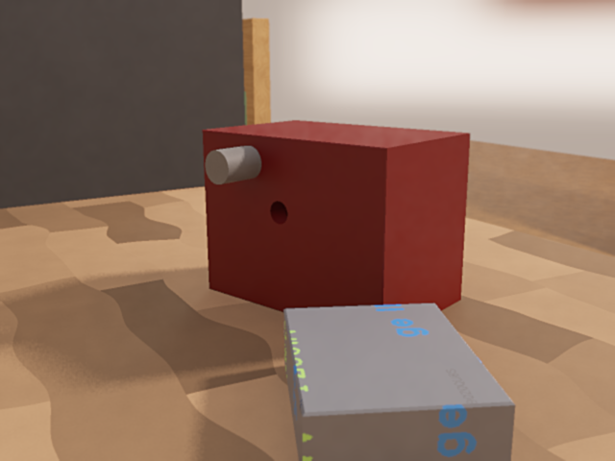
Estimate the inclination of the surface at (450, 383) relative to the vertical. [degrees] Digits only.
90
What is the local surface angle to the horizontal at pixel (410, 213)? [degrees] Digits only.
90
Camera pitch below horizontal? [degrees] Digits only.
14
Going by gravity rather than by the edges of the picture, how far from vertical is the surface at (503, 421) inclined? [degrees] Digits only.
0
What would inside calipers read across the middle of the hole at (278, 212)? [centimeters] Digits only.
1
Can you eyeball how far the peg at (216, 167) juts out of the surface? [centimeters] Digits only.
2
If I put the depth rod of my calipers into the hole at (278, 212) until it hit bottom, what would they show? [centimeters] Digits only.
1
